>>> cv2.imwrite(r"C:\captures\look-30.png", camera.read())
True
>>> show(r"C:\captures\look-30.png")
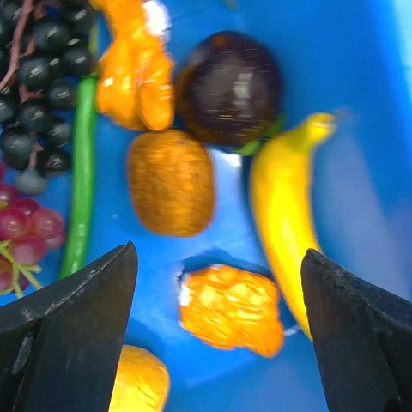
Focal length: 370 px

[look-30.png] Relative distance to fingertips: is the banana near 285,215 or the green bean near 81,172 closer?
the banana
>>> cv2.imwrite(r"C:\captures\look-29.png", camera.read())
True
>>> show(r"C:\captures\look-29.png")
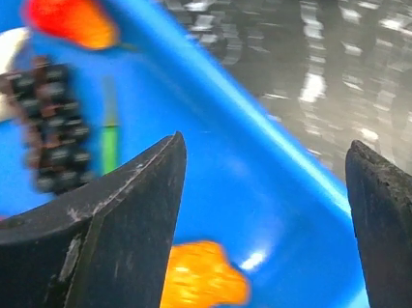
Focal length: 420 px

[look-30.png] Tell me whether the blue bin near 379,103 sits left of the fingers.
no
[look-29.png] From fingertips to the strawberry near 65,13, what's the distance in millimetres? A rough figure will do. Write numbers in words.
two hundred seventy-nine millimetres
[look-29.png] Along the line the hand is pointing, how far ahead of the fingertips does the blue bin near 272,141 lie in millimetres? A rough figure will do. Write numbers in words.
sixty-five millimetres
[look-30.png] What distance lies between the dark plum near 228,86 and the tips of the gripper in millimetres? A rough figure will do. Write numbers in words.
eighty-eight millimetres
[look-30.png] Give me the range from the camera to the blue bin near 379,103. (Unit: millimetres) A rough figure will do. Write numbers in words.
one hundred fifty millimetres
